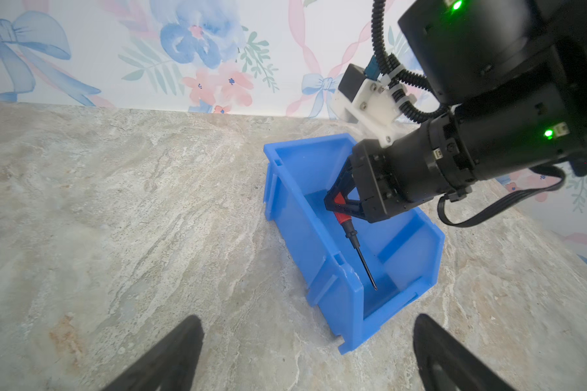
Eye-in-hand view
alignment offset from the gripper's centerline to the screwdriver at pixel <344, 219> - right: 4.8 cm; down: 5.5 cm
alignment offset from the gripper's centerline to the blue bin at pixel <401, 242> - right: 13.6 cm; down: 10.4 cm
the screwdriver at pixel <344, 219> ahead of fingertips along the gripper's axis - 17.2 cm
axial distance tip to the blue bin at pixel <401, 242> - 19.2 cm
